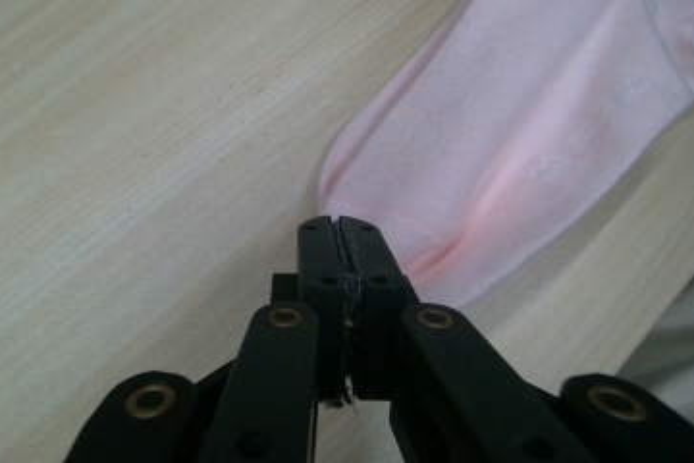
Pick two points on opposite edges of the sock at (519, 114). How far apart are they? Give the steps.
Real span ≈ 7.5 cm
Edges: (440, 30), (597, 197)
Span in the image = √((597 − 440)² + (197 − 30)²) = 229 px
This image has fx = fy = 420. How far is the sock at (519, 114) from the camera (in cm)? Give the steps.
Distance = focal length × real span ÷ span in the image = 420 × 7.5 ÷ 229 = 13.8 cm
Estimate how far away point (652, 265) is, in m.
0.14
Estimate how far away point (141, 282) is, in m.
0.13
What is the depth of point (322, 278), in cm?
7.9
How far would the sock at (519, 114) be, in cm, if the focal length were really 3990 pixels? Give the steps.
Distance = focal length × real span ÷ span in the image = 3990 × 7.5 ÷ 229 = 130.7 cm
